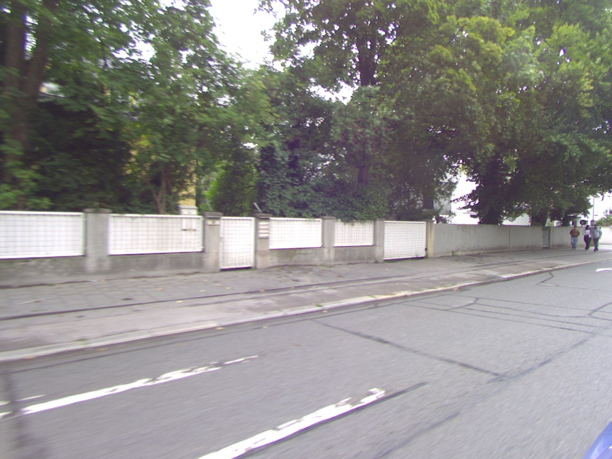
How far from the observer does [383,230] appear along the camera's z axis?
1504cm

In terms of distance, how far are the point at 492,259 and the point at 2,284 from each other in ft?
54.6

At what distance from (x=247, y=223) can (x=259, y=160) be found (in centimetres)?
209

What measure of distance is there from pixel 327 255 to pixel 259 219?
2.89m

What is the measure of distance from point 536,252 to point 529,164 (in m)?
4.89

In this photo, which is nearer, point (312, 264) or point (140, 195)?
point (140, 195)

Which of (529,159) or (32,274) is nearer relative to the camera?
(32,274)

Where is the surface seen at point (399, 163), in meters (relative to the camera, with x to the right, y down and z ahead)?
(4.50, -3.07, 19.20)

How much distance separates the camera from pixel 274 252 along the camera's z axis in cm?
1185

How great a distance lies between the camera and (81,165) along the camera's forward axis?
29.0ft

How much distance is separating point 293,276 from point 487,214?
18261 millimetres

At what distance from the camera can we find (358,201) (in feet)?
47.1

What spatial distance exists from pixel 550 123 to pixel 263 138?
48.9 feet

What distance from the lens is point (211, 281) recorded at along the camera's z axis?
9.19 metres

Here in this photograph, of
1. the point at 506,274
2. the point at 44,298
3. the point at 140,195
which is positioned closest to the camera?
the point at 44,298

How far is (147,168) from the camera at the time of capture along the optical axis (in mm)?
10284

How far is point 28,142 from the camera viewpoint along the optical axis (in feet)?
29.6

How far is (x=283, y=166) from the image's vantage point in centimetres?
1255

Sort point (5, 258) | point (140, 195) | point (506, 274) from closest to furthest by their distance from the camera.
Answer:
point (5, 258), point (140, 195), point (506, 274)

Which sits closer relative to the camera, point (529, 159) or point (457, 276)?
point (457, 276)

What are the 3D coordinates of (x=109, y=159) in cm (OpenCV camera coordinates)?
(-446, -154, 903)

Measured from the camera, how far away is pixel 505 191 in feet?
74.3

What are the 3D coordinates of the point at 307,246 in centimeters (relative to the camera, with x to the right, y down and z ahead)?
(6, 51, 1283)
